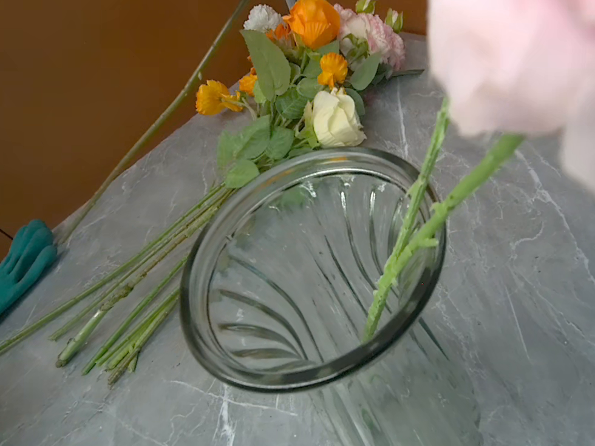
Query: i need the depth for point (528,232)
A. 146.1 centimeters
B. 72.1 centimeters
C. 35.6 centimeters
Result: C
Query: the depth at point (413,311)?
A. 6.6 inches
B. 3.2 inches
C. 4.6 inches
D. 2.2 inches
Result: C
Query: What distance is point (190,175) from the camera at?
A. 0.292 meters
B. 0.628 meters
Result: B
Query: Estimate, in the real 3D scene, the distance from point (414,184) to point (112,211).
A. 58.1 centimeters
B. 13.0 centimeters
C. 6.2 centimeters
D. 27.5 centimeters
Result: A
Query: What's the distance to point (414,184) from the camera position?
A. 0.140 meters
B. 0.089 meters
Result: A
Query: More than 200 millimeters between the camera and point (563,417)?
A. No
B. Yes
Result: B
